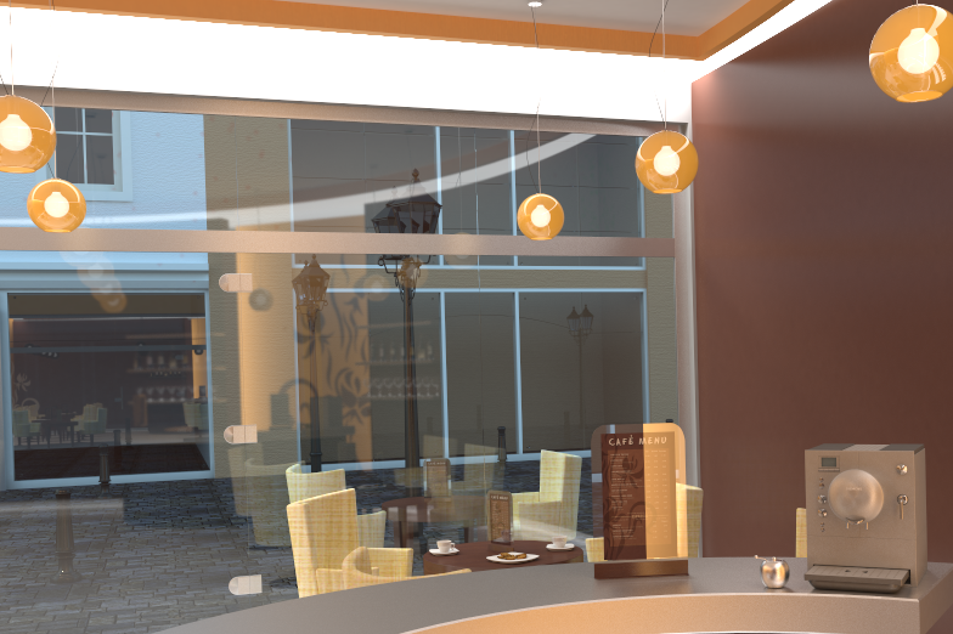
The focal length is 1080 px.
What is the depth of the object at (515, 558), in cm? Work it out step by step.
Opposite edges: (486, 558), (538, 556)
Actual size ≈ 27.4 cm
Size in pixels = √((538 − 486)² + (558 − 556)²) = 52 px
Distance from the camera = focal length × actual size / size in pixels = 1080 × 27.4 / 52 = 569.1 cm
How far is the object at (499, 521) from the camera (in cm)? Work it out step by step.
Opposite edges: (499, 490), (499, 543)
Actual size ≈ 29.3 cm
Size in pixels = 543 − 490 = 53 px
Distance from the camera = focal length × actual size / size in pixels = 1080 × 29.3 / 53 = 597.1 cm
